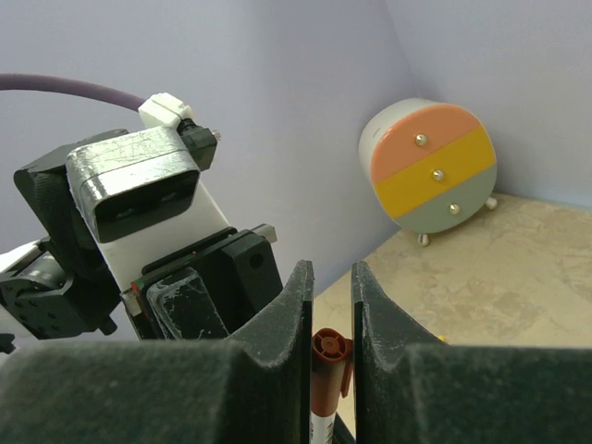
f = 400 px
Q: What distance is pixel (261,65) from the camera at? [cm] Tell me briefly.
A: 75.4 cm or so.
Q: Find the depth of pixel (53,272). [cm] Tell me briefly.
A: 28.3 cm, roughly.
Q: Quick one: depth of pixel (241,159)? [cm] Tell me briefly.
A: It's roughly 77.9 cm from the lens.
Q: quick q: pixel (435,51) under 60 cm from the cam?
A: Nope.
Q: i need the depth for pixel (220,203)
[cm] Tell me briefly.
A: I'd say 78.1 cm.
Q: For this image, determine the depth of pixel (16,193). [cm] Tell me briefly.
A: 66.8 cm.
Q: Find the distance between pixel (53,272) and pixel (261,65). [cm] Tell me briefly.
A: It comes to 58.1 cm.
